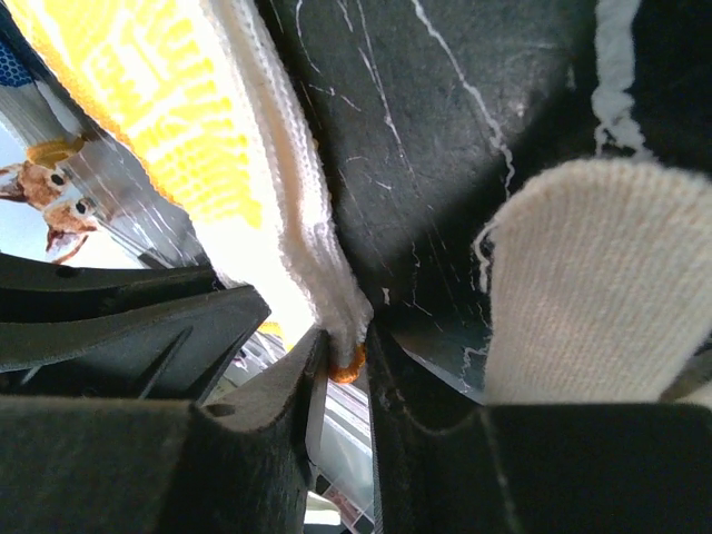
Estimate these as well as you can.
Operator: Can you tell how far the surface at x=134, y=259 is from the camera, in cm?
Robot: 62.1 centimetres
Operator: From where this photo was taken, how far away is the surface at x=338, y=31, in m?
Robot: 0.074 metres
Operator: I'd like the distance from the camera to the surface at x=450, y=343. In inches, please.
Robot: 4.7 inches
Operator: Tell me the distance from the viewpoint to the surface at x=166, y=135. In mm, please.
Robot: 120 millimetres
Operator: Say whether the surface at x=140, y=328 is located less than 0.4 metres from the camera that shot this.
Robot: Yes
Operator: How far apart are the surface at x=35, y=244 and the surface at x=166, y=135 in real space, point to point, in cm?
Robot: 64.0 centimetres
